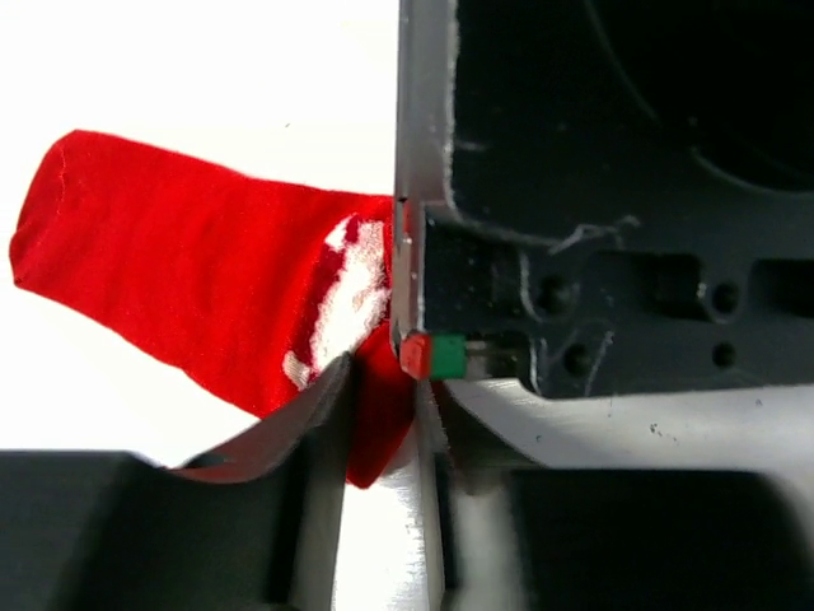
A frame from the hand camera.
The side of the gripper that the red sock at <244, 280> is on is the left.
In the gripper's forward direction, the gap from the tips to the red sock at <244, 280> measures 3.6 cm.
